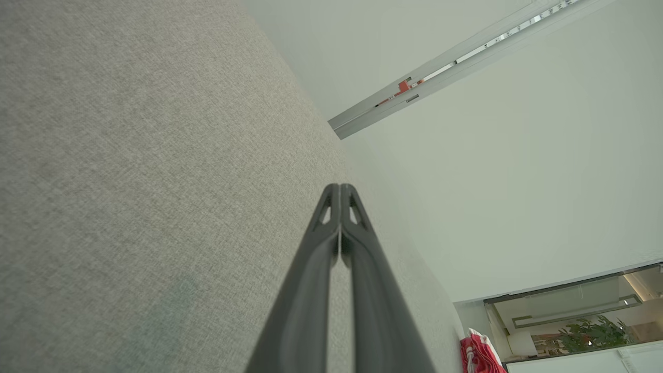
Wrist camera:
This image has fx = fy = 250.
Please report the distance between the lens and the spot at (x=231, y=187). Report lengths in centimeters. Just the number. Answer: 19.4
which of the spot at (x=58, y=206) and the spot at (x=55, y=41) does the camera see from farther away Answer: spot at (x=55, y=41)
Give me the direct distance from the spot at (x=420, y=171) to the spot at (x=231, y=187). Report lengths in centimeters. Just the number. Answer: 69.5
